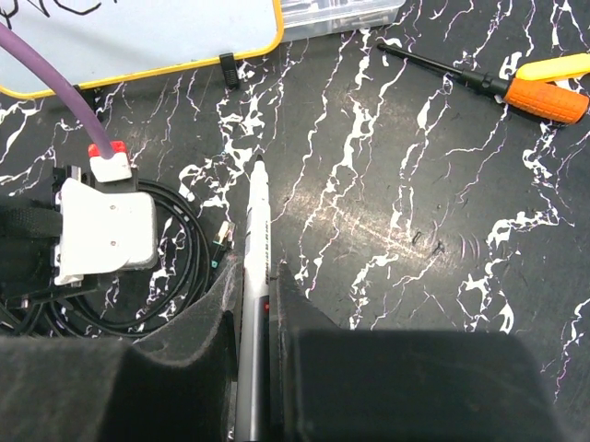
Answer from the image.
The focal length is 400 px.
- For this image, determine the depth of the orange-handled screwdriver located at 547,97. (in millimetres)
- 345 millimetres
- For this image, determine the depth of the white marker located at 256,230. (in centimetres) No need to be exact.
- 16 centimetres
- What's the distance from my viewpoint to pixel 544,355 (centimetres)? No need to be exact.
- 34 centimetres
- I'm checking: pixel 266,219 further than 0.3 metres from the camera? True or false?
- false
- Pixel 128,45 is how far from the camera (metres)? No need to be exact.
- 0.34 metres
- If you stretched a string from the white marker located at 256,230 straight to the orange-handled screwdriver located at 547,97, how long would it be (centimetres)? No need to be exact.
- 32 centimetres
